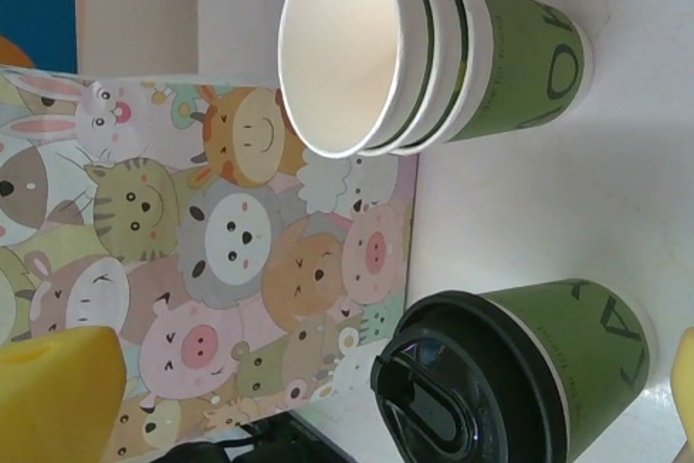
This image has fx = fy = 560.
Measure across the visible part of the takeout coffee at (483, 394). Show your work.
True size ≈ 12.5 cm
Endpoints: (378, 405), (646, 379)
Size in the image = sqrt((646 - 378)^2 + (405 - 379)^2) = 269 px
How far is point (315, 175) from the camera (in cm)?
33.3
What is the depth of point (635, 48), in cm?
27.3
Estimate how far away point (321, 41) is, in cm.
25.8
